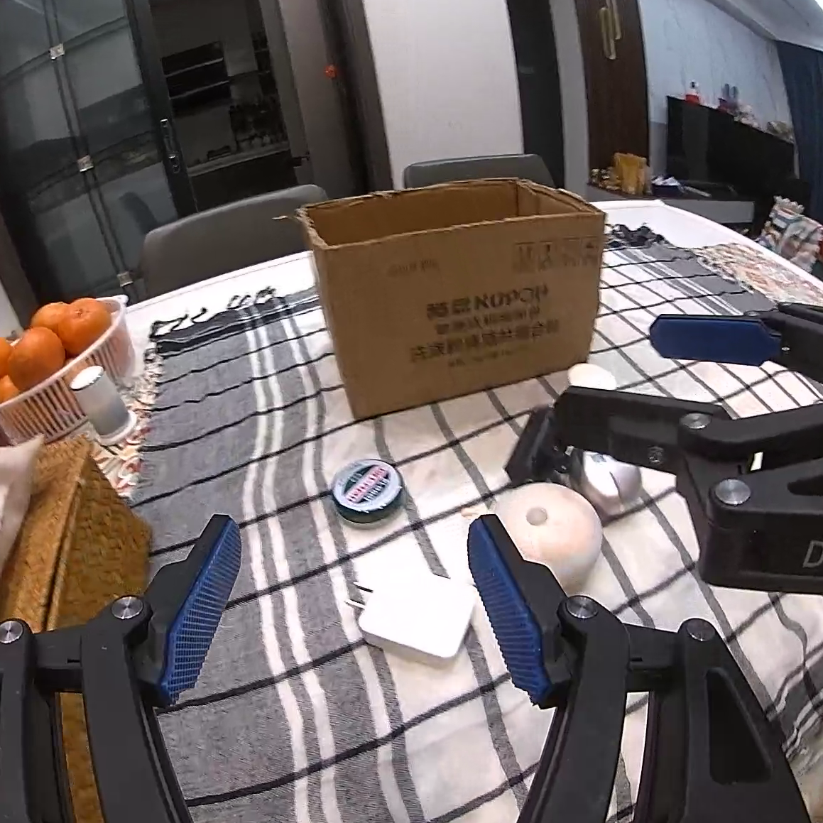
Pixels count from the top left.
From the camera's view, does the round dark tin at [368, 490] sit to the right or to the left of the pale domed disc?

Left.

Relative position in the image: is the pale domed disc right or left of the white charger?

Right.

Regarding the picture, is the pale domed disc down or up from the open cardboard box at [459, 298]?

Down.

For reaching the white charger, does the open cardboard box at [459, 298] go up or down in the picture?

Down.

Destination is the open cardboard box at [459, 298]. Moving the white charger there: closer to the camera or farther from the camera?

Farther.

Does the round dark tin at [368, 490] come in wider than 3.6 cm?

Yes.

